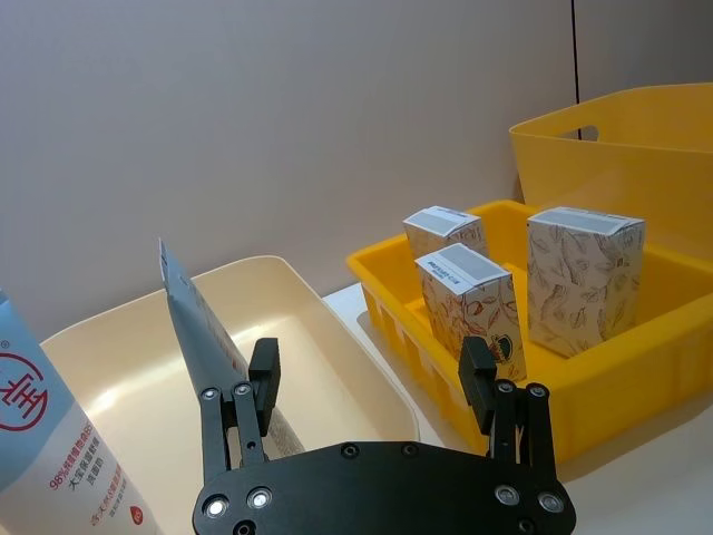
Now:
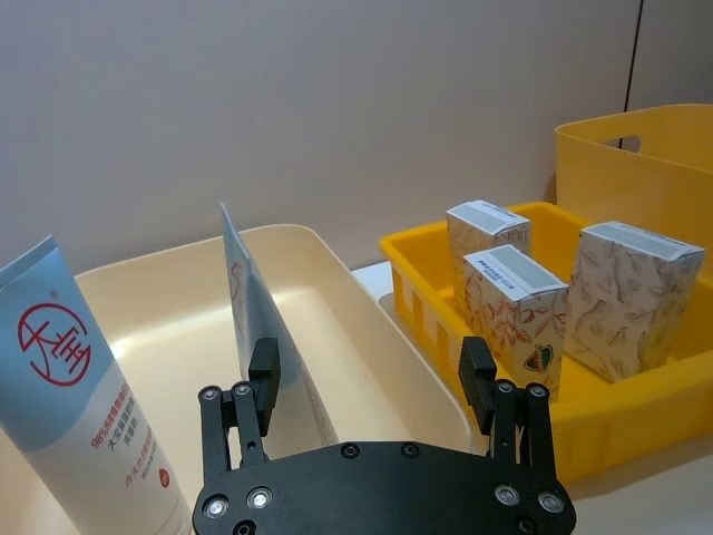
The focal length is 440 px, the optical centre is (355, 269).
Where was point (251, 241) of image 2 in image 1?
[223, 276]
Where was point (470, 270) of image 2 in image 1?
[422, 272]
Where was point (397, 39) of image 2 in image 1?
[339, 68]
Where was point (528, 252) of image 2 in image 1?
[482, 249]
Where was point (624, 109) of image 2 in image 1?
[576, 102]
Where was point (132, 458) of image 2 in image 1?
[97, 497]
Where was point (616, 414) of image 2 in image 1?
[567, 391]
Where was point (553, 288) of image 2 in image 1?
[495, 277]
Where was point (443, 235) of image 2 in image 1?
[407, 247]
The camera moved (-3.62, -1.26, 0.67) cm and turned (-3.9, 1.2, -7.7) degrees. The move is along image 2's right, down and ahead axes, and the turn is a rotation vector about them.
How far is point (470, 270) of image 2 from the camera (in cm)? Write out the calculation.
Same point in image 1: (422, 272)
Lens distortion: small
With the camera's turn undone = (422, 272) rotated by (3.9, -1.2, 7.7) degrees = (414, 250)
Shift in x = 414 - 470 = -56 px
Pixels from centre = 414 - 355 = 59 px
Depth = (focal length * move right - pixels from centre * move ahead) / shift = (440 * (-3.62) - 59 * 0.67) / (-56) = (-1592.8 - 39.53) / (-56) = -1632.33 / (-56) = 29.1 cm
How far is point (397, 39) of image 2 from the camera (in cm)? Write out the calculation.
Same point in image 1: (339, 68)
Lens distortion: small
With the camera's turn undone = (339, 68) rotated by (3.9, -1.2, 7.7) degrees = (359, 30)
Shift in x = 359 - 397 = -38 px
Pixels from centre = 359 - 355 = 4 px
Depth = (focal length * move right - pixels from centre * move ahead) / shift = (440 * (-3.62) - 4 * 0.67) / (-38) = (-1592.8 - 2.68) / (-38) = -1595.48 / (-38) = 42.0 cm
